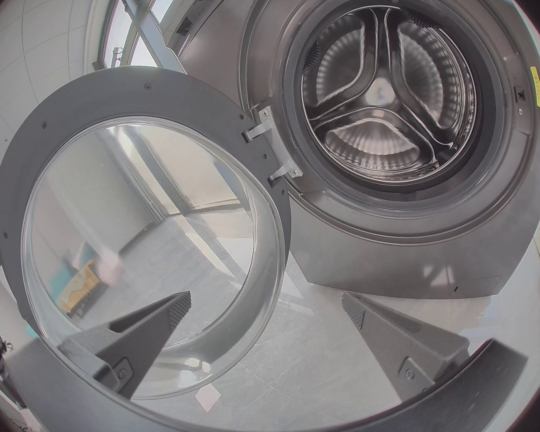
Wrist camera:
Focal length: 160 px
From where the camera is, is the spot at pixel (294, 199) the more distant one compared to the spot at pixel (340, 278)? Answer in JSON.
Answer: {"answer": false}
Which of the spot at pixel (411, 184) and the spot at pixel (302, 265) is the camera farther from? Answer in JSON.
Answer: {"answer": "spot at pixel (302, 265)"}
For this image, determine the depth of the spot at pixel (324, 182). (in inches) Answer in JSON.
Answer: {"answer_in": 10.2}
How far away from the viewer does the spot at pixel (367, 222) sit, in inches? Answer in JSON.
Answer: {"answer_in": 10.6}
